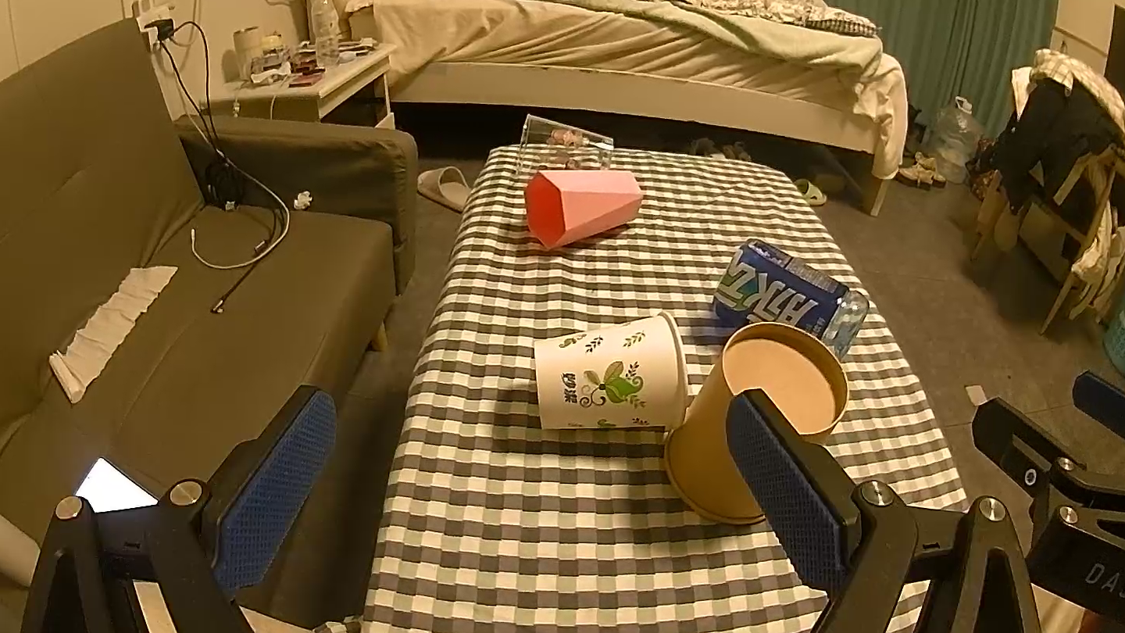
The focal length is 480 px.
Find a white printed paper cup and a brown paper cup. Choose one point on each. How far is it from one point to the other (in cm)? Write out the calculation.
White printed paper cup: pixel (610, 377), depth: about 25.0 cm
Brown paper cup: pixel (780, 360), depth: about 22.8 cm
Gap in the image plane: about 9.1 cm
Depth gap = 25.0 - 22.8 = 2.2 cm
Distance = sqrt(gap in the image plane^2 + depth gap^2) = sqrt(9.1^2 + 2.2^2) = 9.4 cm
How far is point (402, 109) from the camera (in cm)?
165.0
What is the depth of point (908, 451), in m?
0.247
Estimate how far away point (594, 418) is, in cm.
25.5
